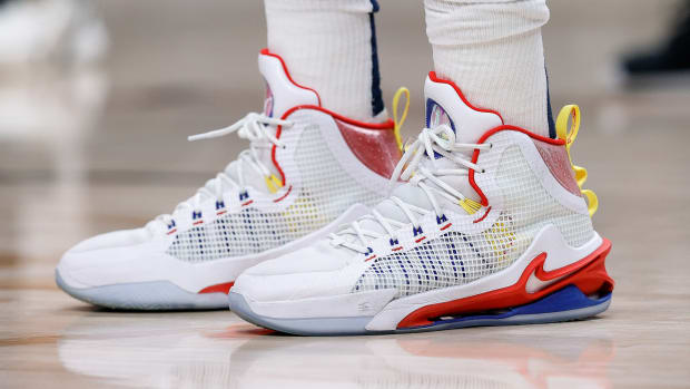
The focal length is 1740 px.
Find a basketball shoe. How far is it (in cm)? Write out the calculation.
Pixel: (450, 240)
Opposite edges: (233, 310), (593, 193)
Span in the image = √((593 − 233)² + (310 − 193)²) = 379 px
True span ≈ 31.7 cm
Depth = focal length × true span ÷ span in the image = 1740 × 31.7 ÷ 379 = 145.5 cm
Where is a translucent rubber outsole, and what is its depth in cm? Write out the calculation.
Pixel: (510, 315)
Opposite edges: (239, 315), (610, 302)
Span in the image = √((610 − 239)² + (315 − 302)²) = 371 px
True span ≈ 31.3 cm
Depth = focal length × true span ÷ span in the image = 1740 × 31.3 ÷ 371 = 146.8 cm
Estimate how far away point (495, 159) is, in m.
1.451
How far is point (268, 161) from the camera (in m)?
1.596
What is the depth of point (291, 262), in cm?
144.0
